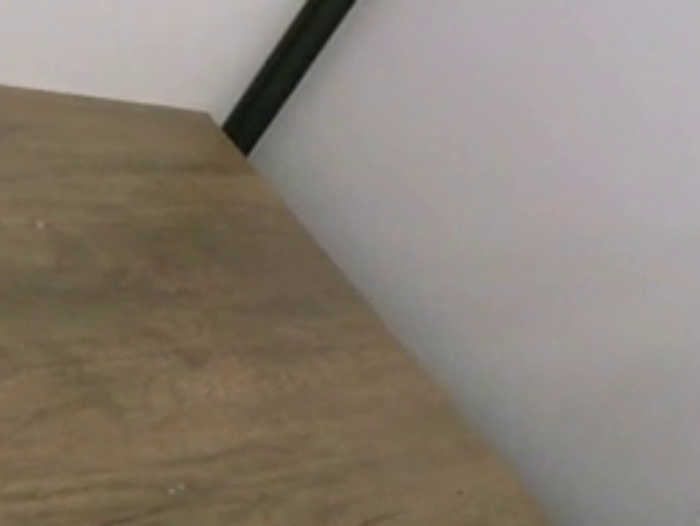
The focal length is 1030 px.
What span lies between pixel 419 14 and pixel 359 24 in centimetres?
6.7

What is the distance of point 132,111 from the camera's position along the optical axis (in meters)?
0.92

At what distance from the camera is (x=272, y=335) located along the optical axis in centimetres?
77.3

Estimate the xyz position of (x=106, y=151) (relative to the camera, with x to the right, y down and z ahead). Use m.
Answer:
(-0.198, -0.090, 0.831)

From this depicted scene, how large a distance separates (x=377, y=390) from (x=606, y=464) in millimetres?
197

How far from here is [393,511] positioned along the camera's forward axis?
0.69m

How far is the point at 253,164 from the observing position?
1057 mm

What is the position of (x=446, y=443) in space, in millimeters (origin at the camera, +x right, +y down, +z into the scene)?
(74, 141, 807)

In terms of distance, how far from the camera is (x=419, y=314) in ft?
3.08

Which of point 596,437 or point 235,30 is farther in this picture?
point 235,30

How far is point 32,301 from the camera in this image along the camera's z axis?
632mm

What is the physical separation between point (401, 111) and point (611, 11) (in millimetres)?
205

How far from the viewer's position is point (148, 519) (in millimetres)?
551

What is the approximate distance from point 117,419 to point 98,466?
43 millimetres

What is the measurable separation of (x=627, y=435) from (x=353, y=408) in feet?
0.75

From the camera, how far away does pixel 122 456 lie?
0.57m

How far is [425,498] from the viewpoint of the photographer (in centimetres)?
73.2

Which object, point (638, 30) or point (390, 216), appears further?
point (390, 216)

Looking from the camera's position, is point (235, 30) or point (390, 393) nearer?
point (390, 393)

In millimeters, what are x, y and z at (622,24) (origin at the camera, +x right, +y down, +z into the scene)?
(212, -186, 836)

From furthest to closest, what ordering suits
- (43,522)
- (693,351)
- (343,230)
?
(343,230) > (693,351) > (43,522)

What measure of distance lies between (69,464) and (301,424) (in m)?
0.20

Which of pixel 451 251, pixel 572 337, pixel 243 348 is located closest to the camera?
pixel 243 348
